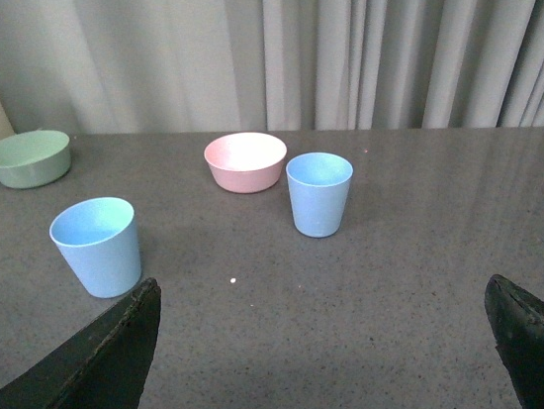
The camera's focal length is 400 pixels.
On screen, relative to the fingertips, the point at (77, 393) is lower.
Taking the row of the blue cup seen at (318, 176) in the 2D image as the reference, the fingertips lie below it.
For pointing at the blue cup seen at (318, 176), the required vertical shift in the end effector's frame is down.
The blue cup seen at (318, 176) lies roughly 40 centimetres from the fingertips.
